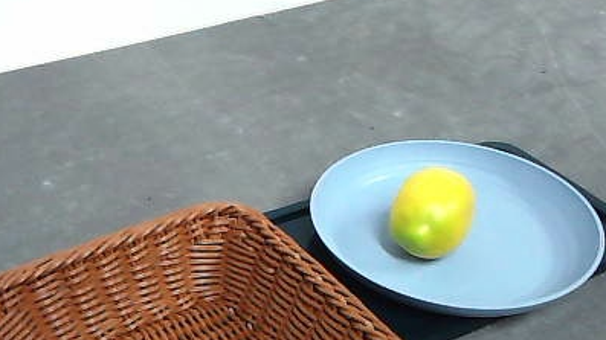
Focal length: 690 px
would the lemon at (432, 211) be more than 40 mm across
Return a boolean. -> true
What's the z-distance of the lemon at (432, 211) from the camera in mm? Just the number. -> 462
